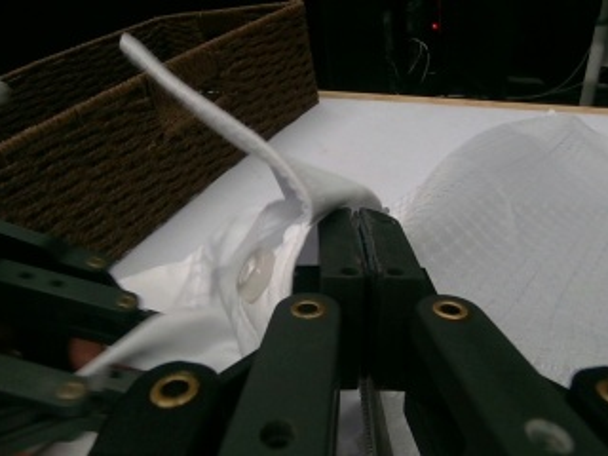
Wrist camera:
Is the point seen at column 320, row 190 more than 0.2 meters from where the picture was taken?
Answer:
no
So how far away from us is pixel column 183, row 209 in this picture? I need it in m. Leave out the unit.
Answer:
0.391
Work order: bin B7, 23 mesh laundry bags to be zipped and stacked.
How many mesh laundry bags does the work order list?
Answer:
It lists 23 mesh laundry bags.
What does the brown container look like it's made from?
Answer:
It looks like it's made of a woven, wicker-like material.
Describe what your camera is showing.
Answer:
Dark gripper jaws are closed on some white fabric above a white tabletop, with a brown basket to the left and more white material to the right.
